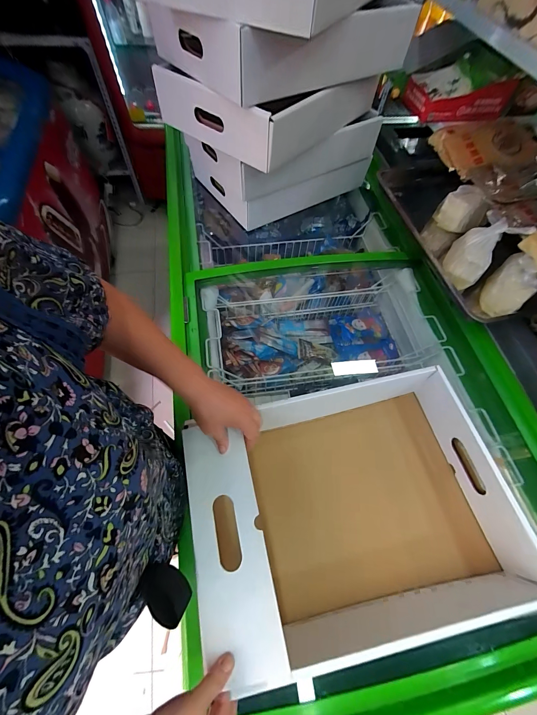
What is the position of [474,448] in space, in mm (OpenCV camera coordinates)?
(358, 159, 493)

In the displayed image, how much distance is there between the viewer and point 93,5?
4.092 ft

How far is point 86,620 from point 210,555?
0.237 meters

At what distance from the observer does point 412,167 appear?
0.925 m

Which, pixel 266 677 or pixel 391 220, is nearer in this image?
pixel 266 677

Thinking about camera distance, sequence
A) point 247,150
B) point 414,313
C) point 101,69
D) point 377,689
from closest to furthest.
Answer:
1. point 377,689
2. point 247,150
3. point 414,313
4. point 101,69

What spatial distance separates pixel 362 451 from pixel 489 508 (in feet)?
0.696

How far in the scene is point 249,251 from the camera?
3.532 feet

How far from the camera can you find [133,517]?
22.5 centimetres

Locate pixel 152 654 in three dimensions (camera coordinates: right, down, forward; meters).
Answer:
(-0.406, 1.043, 0.992)

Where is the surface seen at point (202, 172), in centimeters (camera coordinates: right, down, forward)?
(-20.6, -58.2, 88.9)

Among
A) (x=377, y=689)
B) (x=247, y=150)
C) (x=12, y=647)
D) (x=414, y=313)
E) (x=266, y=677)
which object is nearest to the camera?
(x=12, y=647)

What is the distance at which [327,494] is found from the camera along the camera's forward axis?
0.531 meters

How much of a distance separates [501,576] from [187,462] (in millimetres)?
523

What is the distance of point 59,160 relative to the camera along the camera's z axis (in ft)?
4.102

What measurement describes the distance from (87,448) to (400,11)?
3.295 feet

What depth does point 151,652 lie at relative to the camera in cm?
103.8

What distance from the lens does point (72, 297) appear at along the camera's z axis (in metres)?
0.281

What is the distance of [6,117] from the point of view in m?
1.121

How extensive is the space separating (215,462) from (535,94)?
56.58 inches

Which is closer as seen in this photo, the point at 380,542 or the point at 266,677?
the point at 266,677

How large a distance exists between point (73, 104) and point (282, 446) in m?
2.124
